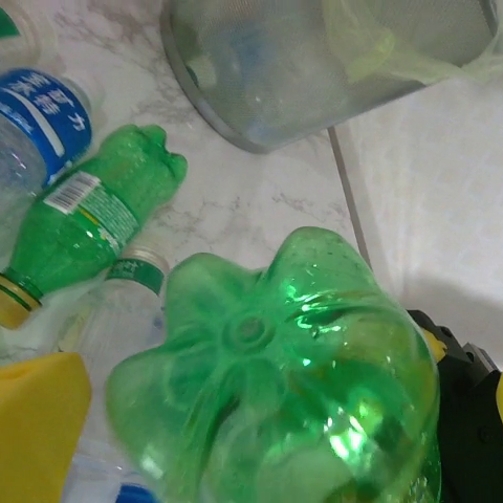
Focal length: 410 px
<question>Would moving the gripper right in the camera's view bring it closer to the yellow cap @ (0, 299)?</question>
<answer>No.</answer>
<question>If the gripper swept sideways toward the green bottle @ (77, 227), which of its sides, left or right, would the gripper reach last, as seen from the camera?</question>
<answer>Left.</answer>
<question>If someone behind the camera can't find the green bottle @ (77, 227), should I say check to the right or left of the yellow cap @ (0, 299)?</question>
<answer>Right.</answer>
